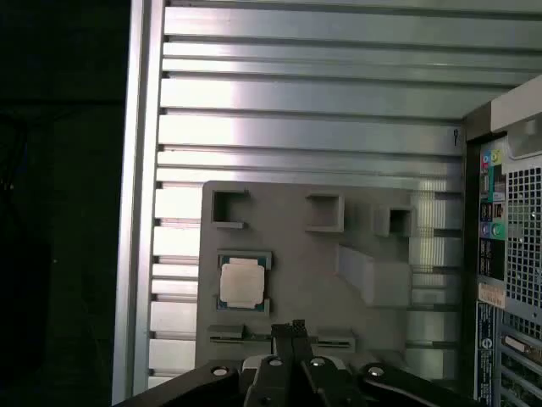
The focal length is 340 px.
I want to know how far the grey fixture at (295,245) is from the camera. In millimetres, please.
350 mm.
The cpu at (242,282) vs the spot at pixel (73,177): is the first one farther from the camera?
No.
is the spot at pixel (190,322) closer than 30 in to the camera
Yes.
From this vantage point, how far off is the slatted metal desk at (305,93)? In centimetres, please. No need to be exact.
36 cm.
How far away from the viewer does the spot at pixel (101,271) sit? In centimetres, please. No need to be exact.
119 cm.
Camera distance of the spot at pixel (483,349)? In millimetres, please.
337 mm.
